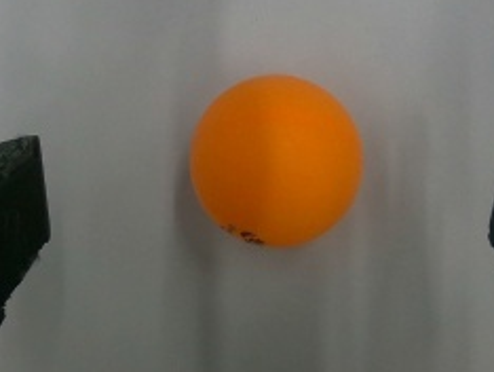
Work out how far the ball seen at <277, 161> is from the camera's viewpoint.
9.4 cm
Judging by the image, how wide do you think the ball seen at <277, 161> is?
3.8 cm
